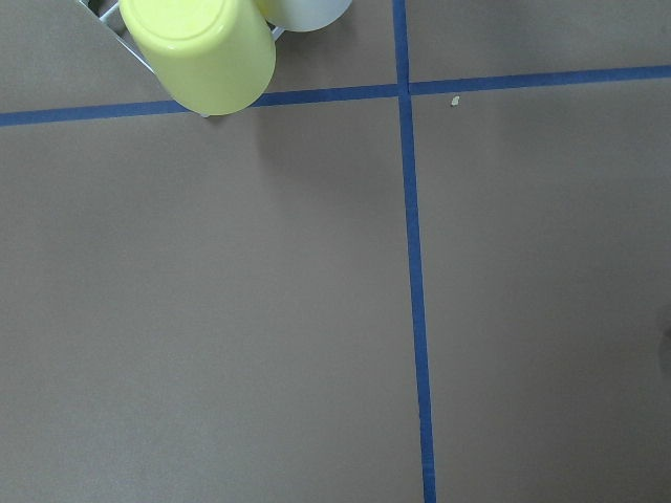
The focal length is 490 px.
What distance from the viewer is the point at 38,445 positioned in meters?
0.391

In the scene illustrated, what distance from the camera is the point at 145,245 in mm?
383

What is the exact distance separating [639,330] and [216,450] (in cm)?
35.1

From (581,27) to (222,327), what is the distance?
0.365m

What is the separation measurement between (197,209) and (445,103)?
21.0 centimetres

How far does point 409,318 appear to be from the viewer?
386 millimetres

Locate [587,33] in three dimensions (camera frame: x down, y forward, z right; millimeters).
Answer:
(-172, 376, 195)

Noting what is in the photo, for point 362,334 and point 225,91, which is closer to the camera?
point 225,91

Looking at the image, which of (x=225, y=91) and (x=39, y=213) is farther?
(x=39, y=213)

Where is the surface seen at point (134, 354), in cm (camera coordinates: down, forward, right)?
(8.0, 38.7, -16.0)

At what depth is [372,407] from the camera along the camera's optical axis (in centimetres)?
39.0

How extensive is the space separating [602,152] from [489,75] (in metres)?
0.107

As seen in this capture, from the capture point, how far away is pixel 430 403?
0.390 metres

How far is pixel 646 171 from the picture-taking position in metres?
0.381

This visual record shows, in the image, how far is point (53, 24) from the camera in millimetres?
375

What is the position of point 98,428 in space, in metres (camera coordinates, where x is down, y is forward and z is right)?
(0.139, 0.390, -0.191)

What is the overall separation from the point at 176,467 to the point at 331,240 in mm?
222

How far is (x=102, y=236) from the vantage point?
383 mm

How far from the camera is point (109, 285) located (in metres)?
0.385

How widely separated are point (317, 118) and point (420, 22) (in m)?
0.109
